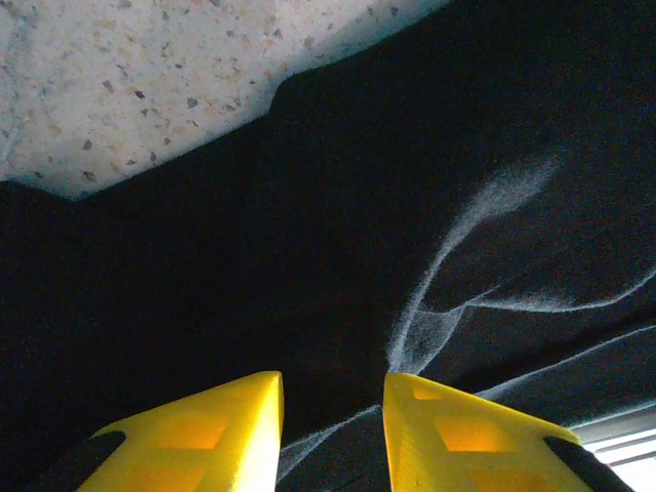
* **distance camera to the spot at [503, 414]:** 7 centimeters
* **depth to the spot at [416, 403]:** 7 centimeters
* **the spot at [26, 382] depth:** 10 centimeters
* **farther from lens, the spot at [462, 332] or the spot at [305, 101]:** The spot at [462, 332]
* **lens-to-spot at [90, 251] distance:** 11 centimeters
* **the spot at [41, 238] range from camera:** 11 centimeters
